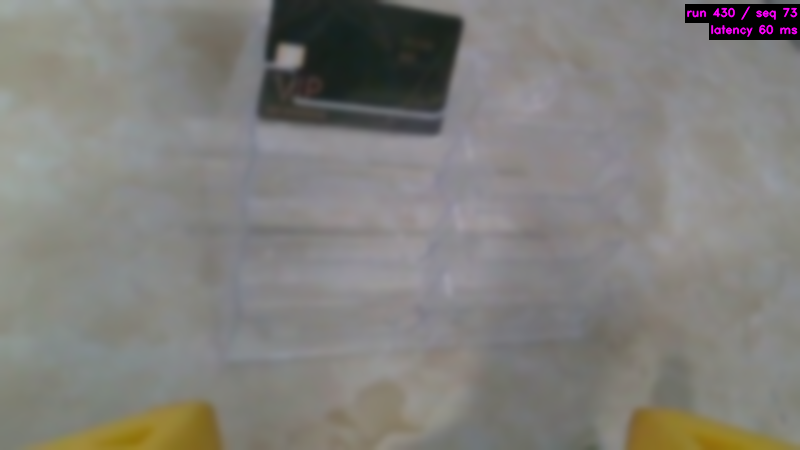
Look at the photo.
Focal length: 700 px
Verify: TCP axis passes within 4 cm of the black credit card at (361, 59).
Yes

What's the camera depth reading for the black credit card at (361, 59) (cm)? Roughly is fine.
Close to 29 cm.

